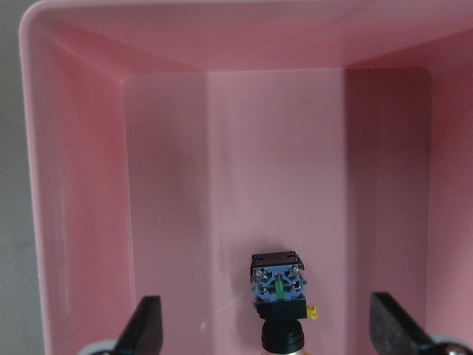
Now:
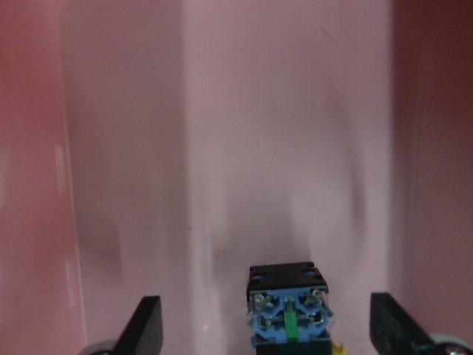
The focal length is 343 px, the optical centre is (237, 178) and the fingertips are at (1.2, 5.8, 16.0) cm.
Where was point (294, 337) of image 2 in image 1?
[281, 298]
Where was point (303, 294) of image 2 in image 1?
[287, 269]
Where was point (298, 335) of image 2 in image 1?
[284, 297]
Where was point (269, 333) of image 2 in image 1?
[265, 295]
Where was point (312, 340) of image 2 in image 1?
[293, 300]
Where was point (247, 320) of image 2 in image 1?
[251, 287]
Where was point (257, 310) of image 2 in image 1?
[257, 280]
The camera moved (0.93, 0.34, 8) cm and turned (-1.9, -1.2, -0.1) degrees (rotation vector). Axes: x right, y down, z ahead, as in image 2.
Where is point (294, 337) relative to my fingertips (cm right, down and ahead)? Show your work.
Same point in image 1: (281, 298)
Lens distortion: small
With the camera's turn undone = (281, 298) rotated by (1.9, 1.2, 0.1) degrees = (288, 286)
Shift in y = 286 − 337 = -51 px
Pixels from centre = 286 − 178 = 108 px
Depth = (focal length × move down − pixels from centre × move ahead) / shift = (343 × 0.34 − 108 × 8) / (-51) = (116.62 − 864) / (-51) = -747.38 / (-51) = 14.7 cm
Right of the camera = (x − centre x) × depth / focal length = (294 − 237) × 14.7 / 343 = 2.4 cm
Down from the camera = (y − centre y) × depth / focal length = (337 − 178) × 14.7 / 343 = 6.8 cm
From the fingertips = (right, down, depth) − fingertips = (2.4, 6.8, 14.7) − (1.2, 5.8, 16.0) = (1.2, 1.0, -1.3) cm
Between the fingers? yes
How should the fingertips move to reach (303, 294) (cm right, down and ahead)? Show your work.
Same point in image 1: (287, 269)
Lens distortion: small
With the camera's turn undone = (287, 269) rotated by (1.9, 1.2, 0.1) degrees = (294, 257)
Shift in y = 257 − 294 = -37 px
Pixels from centre = 257 − 178 = 79 px
Depth = (focal length × move down − pixels from centre × move ahead) / shift = (343 × 0.34 − 79 × 8) / (-37) = (116.62 − 632) / (-37) = -515.38 / (-37) = 13.9 cm
Right of the camera = (x − centre x) × depth / focal length = (303 − 237) × 13.9 / 343 = 2.7 cm
Down from the camera = (y − centre y) × depth / focal length = (294 − 178) × 13.9 / 343 = 4.7 cm
From the fingertips = (right, down, depth) − fingertips = (2.7, 4.7, 13.9) − (1.2, 5.8, 16.0) = (1.5, -1.1, -2.1) cm
Between the fingers? maybe
